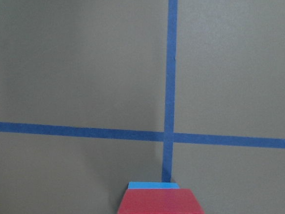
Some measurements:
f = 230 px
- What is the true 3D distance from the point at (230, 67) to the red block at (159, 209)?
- 167 millimeters
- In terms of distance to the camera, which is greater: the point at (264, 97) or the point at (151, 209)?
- the point at (264, 97)
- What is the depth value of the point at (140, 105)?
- 240 millimeters
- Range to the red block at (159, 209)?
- 147 millimeters
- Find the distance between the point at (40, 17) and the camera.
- 244 millimeters
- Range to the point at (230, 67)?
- 244 millimeters
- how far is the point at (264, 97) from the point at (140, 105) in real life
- 134 millimeters
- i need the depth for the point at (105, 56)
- 243 millimeters
